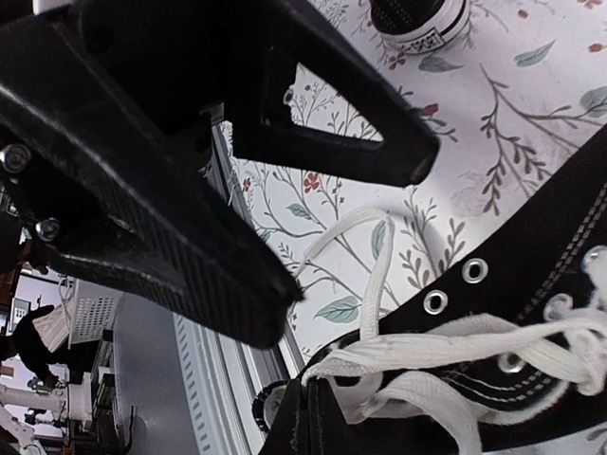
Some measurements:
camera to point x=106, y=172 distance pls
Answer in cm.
~3.7 cm

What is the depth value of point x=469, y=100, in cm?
~14.6 cm

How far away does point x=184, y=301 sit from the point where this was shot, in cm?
~5.0 cm

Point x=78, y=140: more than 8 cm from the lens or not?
no

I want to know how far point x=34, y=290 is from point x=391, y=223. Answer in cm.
~366.7 cm

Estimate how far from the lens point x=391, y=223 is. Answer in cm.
~16.5 cm

